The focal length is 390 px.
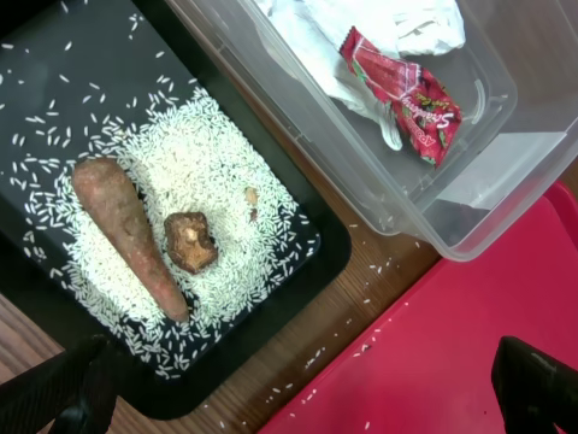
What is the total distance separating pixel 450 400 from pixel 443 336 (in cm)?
6.7

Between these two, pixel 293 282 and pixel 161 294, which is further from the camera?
pixel 293 282

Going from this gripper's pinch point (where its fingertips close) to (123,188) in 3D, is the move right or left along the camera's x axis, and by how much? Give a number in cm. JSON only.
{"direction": "left", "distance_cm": 10.9}

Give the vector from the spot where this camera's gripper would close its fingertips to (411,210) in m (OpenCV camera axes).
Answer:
(0.067, -0.038, 0.128)

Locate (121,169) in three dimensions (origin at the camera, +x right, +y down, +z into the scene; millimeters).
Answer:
(-109, -31, 258)

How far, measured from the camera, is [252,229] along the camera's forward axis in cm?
30.3

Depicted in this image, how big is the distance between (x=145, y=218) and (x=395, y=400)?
0.270 meters

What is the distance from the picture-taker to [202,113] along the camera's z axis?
286 millimetres

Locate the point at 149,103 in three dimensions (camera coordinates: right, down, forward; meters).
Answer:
(-0.097, -0.080, 0.277)

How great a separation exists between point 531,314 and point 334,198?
0.806 ft

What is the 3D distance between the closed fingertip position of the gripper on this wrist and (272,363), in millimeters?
244

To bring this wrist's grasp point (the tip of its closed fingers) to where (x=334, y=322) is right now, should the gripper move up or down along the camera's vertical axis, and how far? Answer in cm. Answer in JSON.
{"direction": "down", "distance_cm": 5.6}

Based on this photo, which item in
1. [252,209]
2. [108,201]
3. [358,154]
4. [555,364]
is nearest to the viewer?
[555,364]

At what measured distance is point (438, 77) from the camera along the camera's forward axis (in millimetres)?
327

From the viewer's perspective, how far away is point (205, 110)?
0.938 feet

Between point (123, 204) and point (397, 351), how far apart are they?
0.848 feet

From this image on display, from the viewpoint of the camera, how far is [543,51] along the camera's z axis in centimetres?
28.5

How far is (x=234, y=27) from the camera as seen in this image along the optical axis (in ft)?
0.910

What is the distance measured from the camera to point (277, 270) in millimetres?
312

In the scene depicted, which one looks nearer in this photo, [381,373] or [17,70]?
[17,70]

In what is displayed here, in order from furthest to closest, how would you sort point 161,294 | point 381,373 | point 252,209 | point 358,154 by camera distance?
point 381,373, point 252,209, point 161,294, point 358,154

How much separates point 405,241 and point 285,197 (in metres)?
0.116

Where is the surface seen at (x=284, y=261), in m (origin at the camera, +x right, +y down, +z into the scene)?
(-0.003, 0.035, 0.313)

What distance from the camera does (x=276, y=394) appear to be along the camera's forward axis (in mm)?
326

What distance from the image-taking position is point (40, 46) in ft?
0.847

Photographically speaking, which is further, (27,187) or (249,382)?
(249,382)

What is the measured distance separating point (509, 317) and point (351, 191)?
8.47 inches
